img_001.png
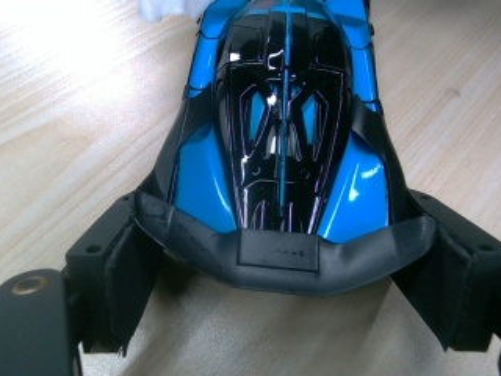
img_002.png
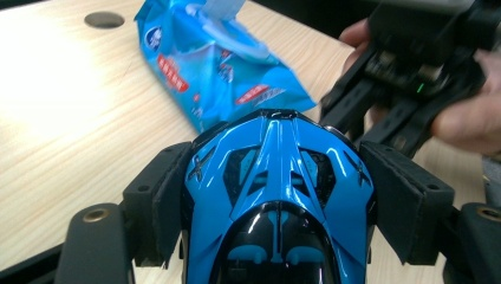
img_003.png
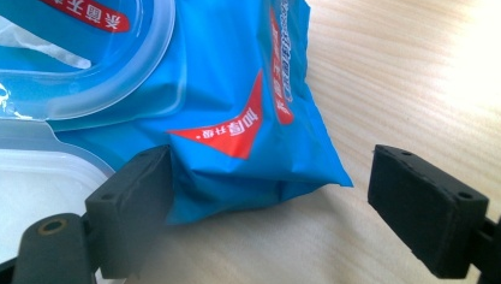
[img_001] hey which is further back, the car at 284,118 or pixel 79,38 pixel 79,38
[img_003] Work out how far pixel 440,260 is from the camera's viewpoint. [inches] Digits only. 2.6
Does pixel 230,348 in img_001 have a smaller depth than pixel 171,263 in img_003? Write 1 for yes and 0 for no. 1
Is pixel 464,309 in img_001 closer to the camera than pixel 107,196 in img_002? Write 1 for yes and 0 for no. 1
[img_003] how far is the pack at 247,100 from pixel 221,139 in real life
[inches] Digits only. 0.7
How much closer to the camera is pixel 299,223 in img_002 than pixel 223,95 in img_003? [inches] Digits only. 0.9
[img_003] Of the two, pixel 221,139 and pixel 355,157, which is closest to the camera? pixel 221,139
